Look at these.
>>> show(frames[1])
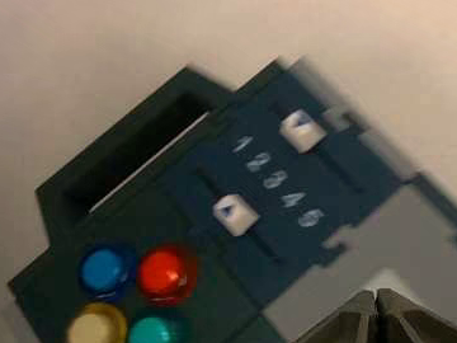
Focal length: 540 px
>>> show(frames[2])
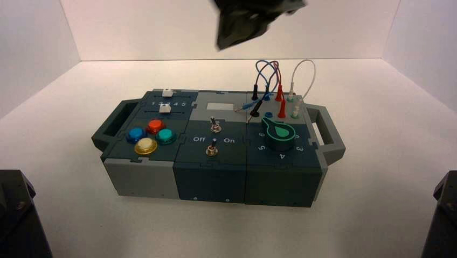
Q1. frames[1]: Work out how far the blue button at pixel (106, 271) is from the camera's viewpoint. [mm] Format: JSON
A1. {"value_mm": 295}

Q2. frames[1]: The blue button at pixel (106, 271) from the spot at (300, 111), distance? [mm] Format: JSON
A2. {"value_mm": 134}

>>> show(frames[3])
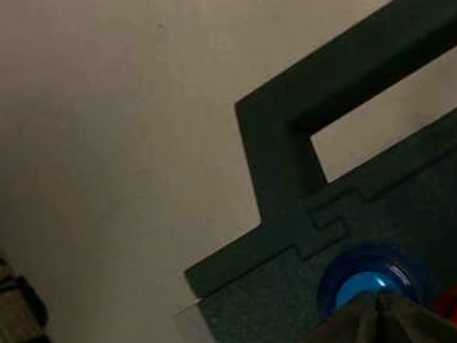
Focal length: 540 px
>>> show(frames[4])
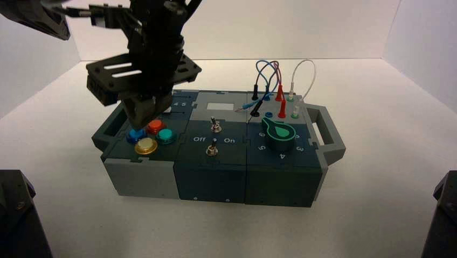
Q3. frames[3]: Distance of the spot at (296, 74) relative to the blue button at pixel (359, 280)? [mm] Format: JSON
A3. {"value_mm": 64}

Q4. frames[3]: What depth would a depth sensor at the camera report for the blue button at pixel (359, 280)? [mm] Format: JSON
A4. {"value_mm": 144}

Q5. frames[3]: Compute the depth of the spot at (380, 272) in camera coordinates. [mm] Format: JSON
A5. {"value_mm": 142}

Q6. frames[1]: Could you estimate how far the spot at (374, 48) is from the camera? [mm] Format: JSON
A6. {"value_mm": 403}

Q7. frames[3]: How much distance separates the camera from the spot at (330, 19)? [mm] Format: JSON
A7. {"value_mm": 251}

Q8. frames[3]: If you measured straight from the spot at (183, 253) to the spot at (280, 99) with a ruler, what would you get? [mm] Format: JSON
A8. {"value_mm": 128}

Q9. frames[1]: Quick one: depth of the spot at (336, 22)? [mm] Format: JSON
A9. {"value_mm": 423}

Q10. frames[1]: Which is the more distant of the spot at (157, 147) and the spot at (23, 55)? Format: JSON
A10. {"value": "spot at (23, 55)"}

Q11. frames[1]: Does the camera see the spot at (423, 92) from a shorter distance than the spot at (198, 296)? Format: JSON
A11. {"value": false}

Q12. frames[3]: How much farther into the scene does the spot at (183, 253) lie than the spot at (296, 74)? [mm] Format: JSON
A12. {"value_mm": 108}

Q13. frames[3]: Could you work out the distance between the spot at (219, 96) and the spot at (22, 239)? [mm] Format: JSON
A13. {"value_mm": 132}

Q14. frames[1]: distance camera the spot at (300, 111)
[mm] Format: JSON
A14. {"value_mm": 302}

